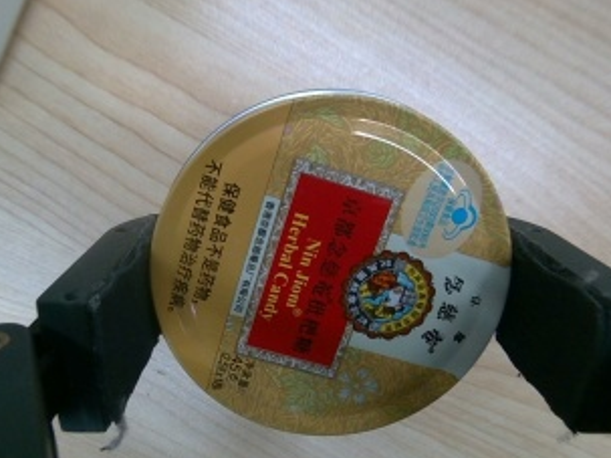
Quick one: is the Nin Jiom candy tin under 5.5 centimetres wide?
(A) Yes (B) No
B
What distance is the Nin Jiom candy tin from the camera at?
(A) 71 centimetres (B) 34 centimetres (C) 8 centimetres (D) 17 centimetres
C
